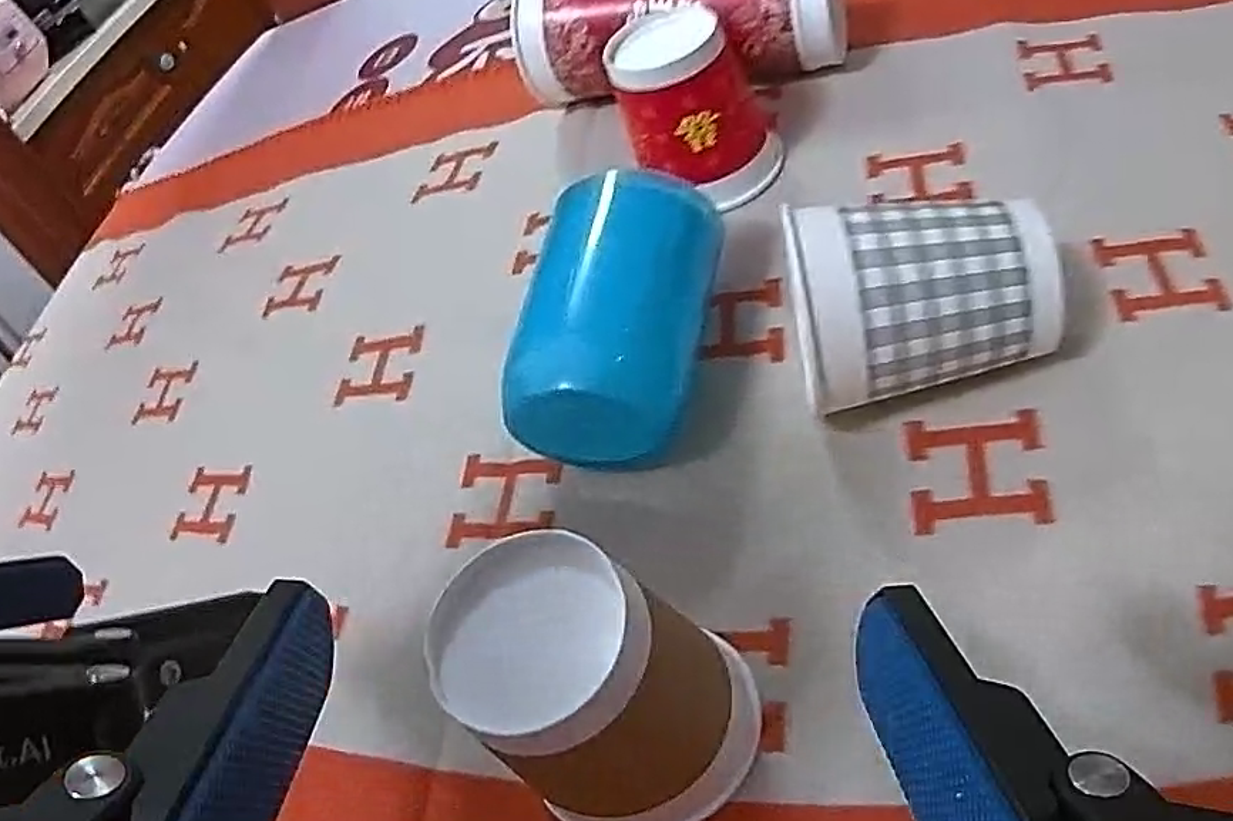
Q1. Which would a tape measure from the camera show a smaller reading for, the blue cup at (614, 320) or the brown paper cup at (604, 714)?
A1. the brown paper cup

Q2. A rangefinder aimed at the red canister accidentally measured the grey checked cup at (934, 302) instead. Is the resulting reading for the red canister too high or too low?
A2. too low

Q3. Does nudging the red canister on its right side, as the camera sees it, move it farther or closer, relative to the grey checked cup at (934, 302)?
A3. farther

Q4. Cutting a strip off one side of this photo to lose the brown paper cup at (604, 714) but keep the grey checked cup at (934, 302), which side should I cut, right or left?
A4. left

